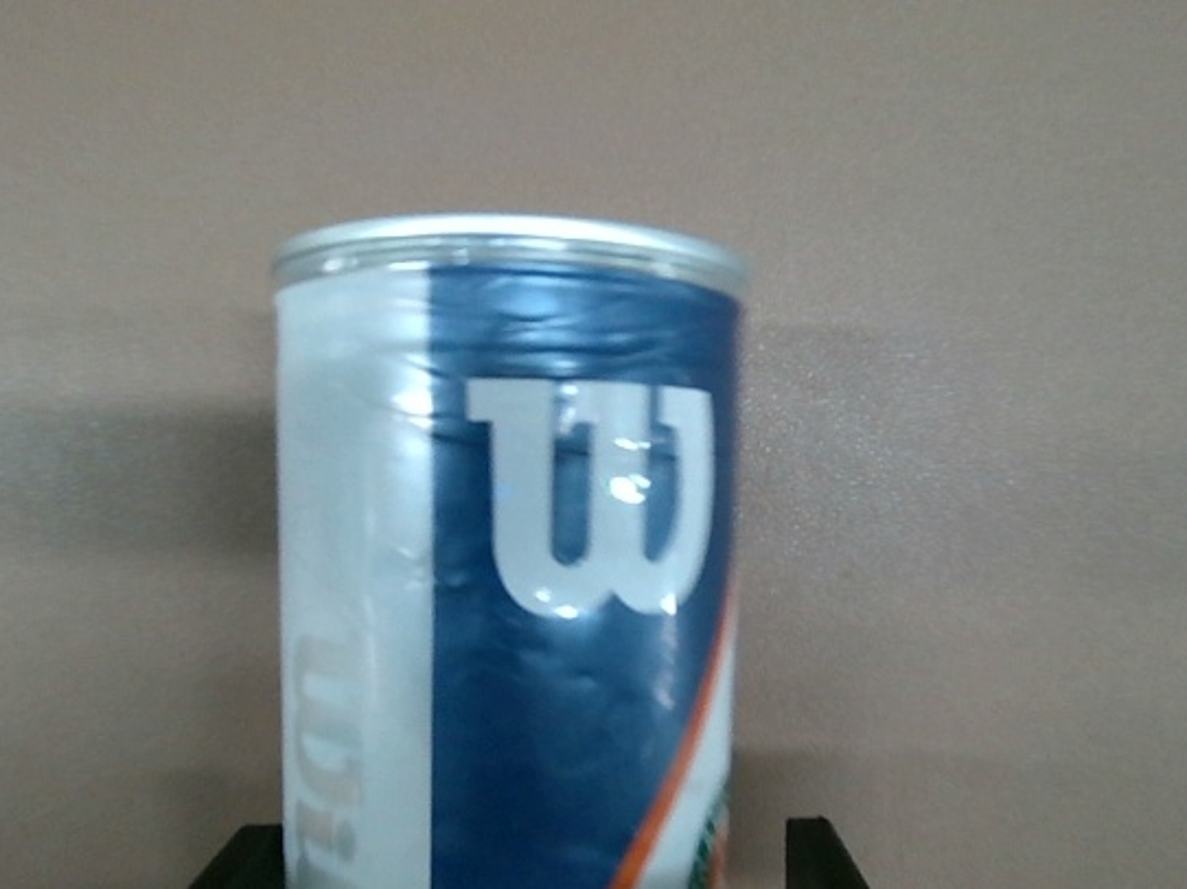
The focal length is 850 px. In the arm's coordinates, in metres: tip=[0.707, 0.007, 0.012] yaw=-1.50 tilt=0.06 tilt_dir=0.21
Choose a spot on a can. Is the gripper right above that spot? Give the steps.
Can: pixel (546, 548)
Going straight down, the gripper lands at: (538, 837)
Gap right in the image ≈ 0.005 m
Gap up in the image ≈ 0.061 m
Image right, in the arm's axes = (cos(yaw), sin(yaw)) = (cos(-1.50), sin(-1.50)) = (0.071, -0.997)
Image up, in the arm's axes = (-sin(yaw), cos(yaw)) = (0.997, 0.071)
Move = gap right * image right + gap up * image up = 0.005 * (0.071, -0.997) + 0.061 * (0.997, 0.071) = (0.061, -0.001) m
Goal = tip + move = (0.707, 0.007) + (0.061, -0.001) = (0.768, 0.006) m
Distance to move = sqrt(0.061^2 + (-0.001)^2) = 0.061 m
Lined up (within 0.02 m)? 0.061 >= 0.02, so no
